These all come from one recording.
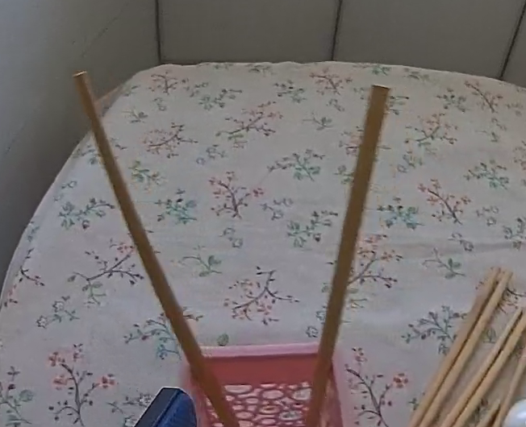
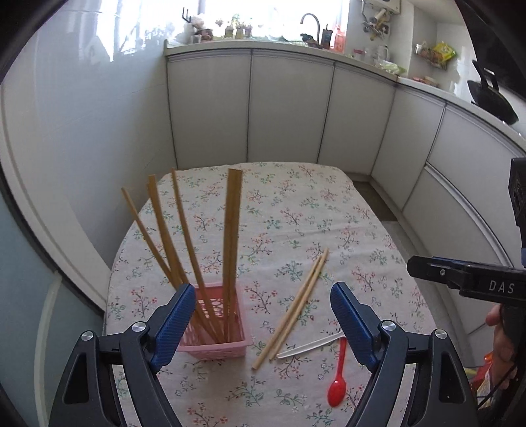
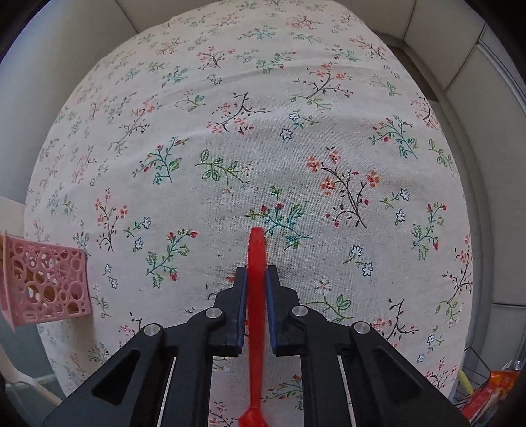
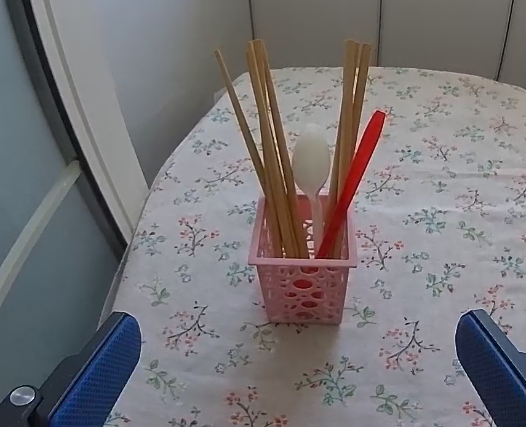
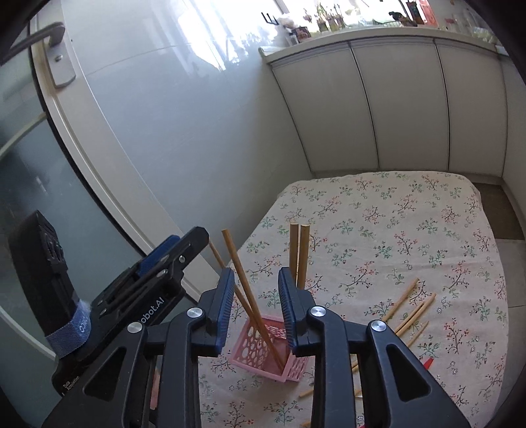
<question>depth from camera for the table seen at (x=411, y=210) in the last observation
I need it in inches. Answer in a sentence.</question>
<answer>The table seen at (x=411, y=210) in the last observation appears at a camera distance of 14.0 in.</answer>
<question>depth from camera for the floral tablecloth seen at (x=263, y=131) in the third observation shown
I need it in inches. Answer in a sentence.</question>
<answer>The estimated depth of the floral tablecloth seen at (x=263, y=131) in the third observation shown from the camera is 5.6 in.</answer>
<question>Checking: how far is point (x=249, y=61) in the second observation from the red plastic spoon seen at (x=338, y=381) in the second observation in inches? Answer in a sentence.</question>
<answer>The vector from point (x=249, y=61) in the second observation to the red plastic spoon seen at (x=338, y=381) in the second observation has a length of 43.4 in.</answer>
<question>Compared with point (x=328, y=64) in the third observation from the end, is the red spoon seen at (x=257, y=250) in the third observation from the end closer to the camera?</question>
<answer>yes</answer>
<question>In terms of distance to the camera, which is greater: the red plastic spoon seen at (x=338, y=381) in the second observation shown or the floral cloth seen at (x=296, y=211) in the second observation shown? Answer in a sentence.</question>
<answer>Of the red plastic spoon seen at (x=338, y=381) in the second observation shown and the floral cloth seen at (x=296, y=211) in the second observation shown, the more distant from the viewpoint is the floral cloth.</answer>
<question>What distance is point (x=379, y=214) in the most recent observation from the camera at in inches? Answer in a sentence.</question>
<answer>From where the picture was taken, point (x=379, y=214) in the most recent observation is about 15.7 in away.</answer>
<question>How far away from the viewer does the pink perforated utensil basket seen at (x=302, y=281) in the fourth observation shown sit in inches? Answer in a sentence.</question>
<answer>From the lens, the pink perforated utensil basket seen at (x=302, y=281) in the fourth observation shown is about 11.1 in away.</answer>
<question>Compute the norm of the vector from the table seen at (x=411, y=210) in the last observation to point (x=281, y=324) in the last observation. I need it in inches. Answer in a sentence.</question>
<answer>distance from the table seen at (x=411, y=210) in the last observation to point (x=281, y=324) in the last observation is roughly 14.7 in</answer>
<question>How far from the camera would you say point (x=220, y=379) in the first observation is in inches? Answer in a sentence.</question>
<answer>The distance from the camera to point (x=220, y=379) in the first observation is 9.3 in.</answer>
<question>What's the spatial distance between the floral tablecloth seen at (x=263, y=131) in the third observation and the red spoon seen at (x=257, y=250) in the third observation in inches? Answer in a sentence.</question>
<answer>The distance from the floral tablecloth seen at (x=263, y=131) in the third observation to the red spoon seen at (x=257, y=250) in the third observation is 3.5 in.</answer>
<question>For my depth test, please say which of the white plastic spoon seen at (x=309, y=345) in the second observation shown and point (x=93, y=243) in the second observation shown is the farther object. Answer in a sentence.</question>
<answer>Given the white plastic spoon seen at (x=309, y=345) in the second observation shown and point (x=93, y=243) in the second observation shown, the farther one from the lens is point (x=93, y=243) in the second observation shown.</answer>
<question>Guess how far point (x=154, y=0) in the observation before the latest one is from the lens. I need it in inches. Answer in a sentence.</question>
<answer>Relative to the camera, point (x=154, y=0) in the observation before the latest one sits at a depth of 23.4 in.</answer>
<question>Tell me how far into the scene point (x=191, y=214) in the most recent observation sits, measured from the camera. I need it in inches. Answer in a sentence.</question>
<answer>Point (x=191, y=214) in the most recent observation sits 20.5 in from the camera.</answer>
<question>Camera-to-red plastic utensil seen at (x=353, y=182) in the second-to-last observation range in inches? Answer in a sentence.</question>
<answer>The range from the camera to the red plastic utensil seen at (x=353, y=182) in the second-to-last observation is 11.2 in.</answer>
